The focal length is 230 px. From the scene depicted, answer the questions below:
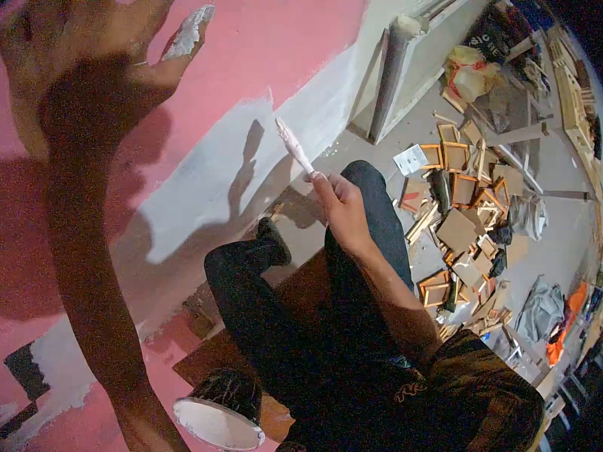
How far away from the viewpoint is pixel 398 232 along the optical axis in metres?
0.469

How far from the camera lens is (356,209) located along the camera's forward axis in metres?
0.297

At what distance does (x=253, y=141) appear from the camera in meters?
0.401

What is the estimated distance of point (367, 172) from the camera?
0.484 metres

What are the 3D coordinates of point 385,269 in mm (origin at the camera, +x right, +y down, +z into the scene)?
(120, 61, 308)

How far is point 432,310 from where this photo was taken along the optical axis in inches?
51.88

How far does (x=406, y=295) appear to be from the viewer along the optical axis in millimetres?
318

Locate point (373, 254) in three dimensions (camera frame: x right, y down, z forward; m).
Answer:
(0.098, 0.038, 0.301)

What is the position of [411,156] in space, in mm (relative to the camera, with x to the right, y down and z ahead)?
(658, -407, 1211)

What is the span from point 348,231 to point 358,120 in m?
1.008

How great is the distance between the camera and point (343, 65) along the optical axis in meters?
0.411

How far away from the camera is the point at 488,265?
120.5 centimetres

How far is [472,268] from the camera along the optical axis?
1.206 meters
